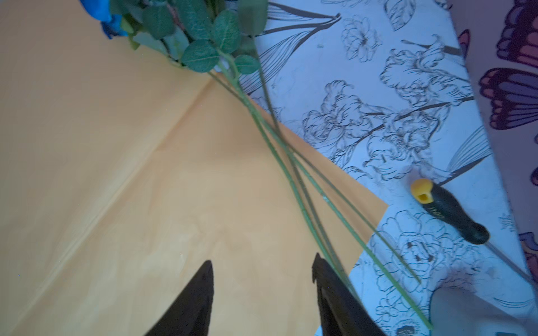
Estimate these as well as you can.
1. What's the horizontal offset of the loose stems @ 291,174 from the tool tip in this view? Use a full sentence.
The lateral offset of the loose stems @ 291,174 from the gripper fingertips is 3.6cm right.
